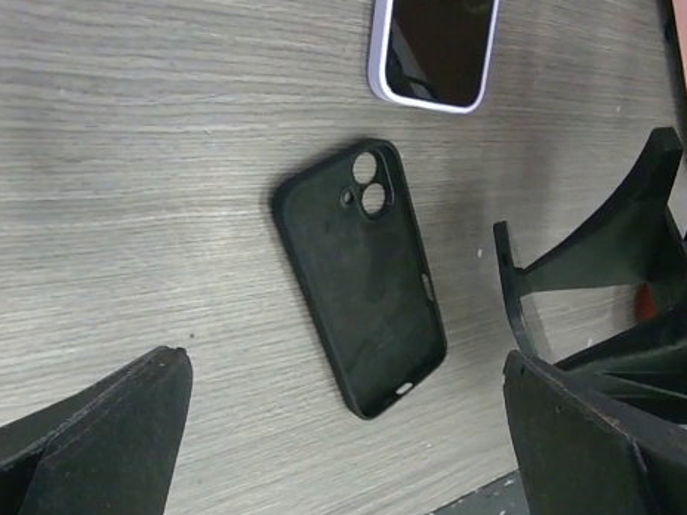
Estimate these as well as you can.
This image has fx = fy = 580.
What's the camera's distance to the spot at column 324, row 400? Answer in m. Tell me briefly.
From the lens, the spot at column 324, row 400 is about 0.324 metres away.

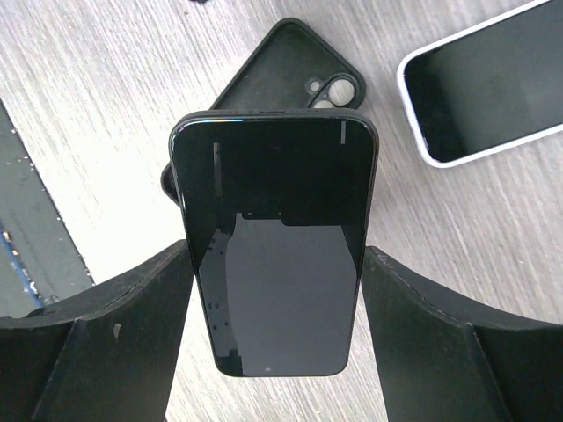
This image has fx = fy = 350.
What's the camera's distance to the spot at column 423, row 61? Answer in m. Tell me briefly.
From the lens, the spot at column 423, row 61 is about 0.209 metres away.

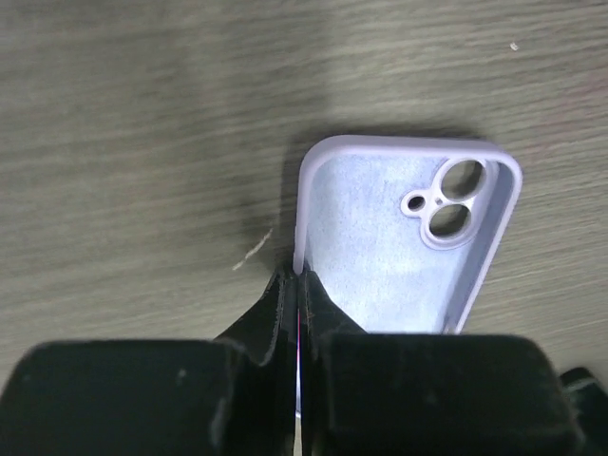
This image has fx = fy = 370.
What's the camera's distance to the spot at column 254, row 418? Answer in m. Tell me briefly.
From the lens, the spot at column 254, row 418 is about 0.046 metres away.

